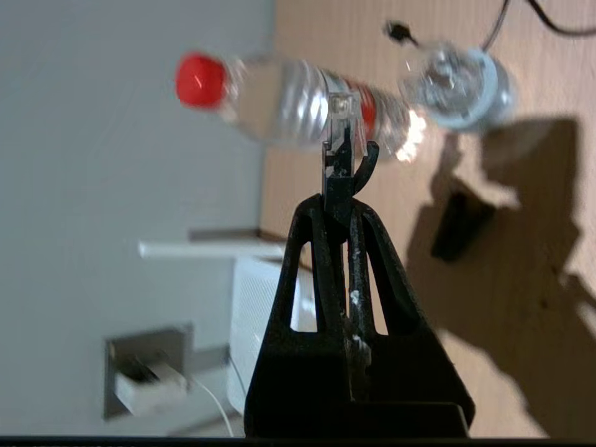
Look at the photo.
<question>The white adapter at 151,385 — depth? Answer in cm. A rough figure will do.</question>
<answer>43 cm</answer>
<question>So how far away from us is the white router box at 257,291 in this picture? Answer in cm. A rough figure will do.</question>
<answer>51 cm</answer>
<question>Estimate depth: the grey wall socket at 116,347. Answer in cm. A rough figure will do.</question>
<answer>44 cm</answer>
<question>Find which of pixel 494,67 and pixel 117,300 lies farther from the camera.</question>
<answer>pixel 117,300</answer>
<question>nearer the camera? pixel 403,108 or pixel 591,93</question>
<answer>pixel 591,93</answer>
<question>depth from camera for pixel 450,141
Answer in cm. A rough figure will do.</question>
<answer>36 cm</answer>
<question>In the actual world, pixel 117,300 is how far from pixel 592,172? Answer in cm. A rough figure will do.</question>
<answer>45 cm</answer>
